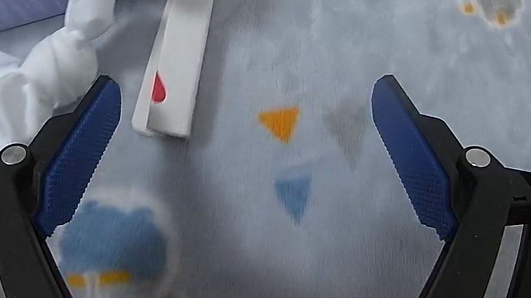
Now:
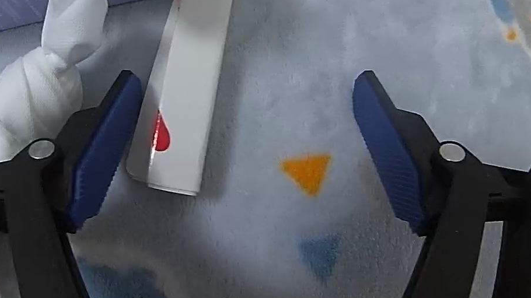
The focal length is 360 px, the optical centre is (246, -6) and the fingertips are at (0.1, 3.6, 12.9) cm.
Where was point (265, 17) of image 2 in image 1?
[244, 0]
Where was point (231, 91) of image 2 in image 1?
[216, 57]
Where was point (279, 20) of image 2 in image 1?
[256, 2]
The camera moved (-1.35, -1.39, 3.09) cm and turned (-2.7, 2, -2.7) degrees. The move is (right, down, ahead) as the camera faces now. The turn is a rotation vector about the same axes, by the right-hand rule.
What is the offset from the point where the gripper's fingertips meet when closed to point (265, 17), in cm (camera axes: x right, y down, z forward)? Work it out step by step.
Match in image 1: (244, 0)
Lens distortion: small
Corrected for the turn = (244, 0) rotated by (2.7, -2, 2.7) degrees = (232, -17)
Parallax in y = -17 − 17 = -34 px
Pixels from centre = -17 − (-6) = -11 px
Depth = (focal length × move down − pixels from centre × move ahead) / parallax = (360 × (-1.39) − (-11) × 3.09) / (-34) = (-500.4 − (-33.99)) / (-34) = -466.41 / (-34) = 13.7 cm
Right of the camera = (x − centre x) × depth / focal length = (265 − 246) × 13.7 / 360 = 0.7 cm
Down from the camera = (y − centre y) × depth / focal length = (17 − (-6)) × 13.7 / 360 = 0.9 cm
Offset = (right, down, depth) − fingertips = (0.7, 0.9, 13.7) − (0.1, 3.6, 12.9) = (0.6, -2.7, 0.8) cm
Between the fingers? no
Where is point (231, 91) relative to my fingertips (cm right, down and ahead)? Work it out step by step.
Match in image 1: (216, 57)
Lens distortion: small
Corrected for the turn = (216, 57) rotated by (2.7, -2, 2.7) degrees = (201, 38)
Parallax in y = 38 − 91 = -53 px
Pixels from centre = 38 − (-6) = 44 px
Depth = (focal length × move down − pixels from centre × move ahead) / parallax = (360 × (-1.39) − 44 × 3.09) / (-53) = (-500.4 − 135.96) / (-53) = -636.36 / (-53) = 12.0 cm
Right of the camera = (x − centre x) × depth / focal length = (231 − 246) × 12.0 / 360 = -0.5 cm
Down from the camera = (y − centre y) × depth / focal length = (91 − (-6)) × 12.0 / 360 = 3.2 cm
Offset = (right, down, depth) − fingertips = (-0.5, 3.2, 12.0) − (0.1, 3.6, 12.9) = (-0.6, -0.4, -0.9) cm
Between the fingers? yes
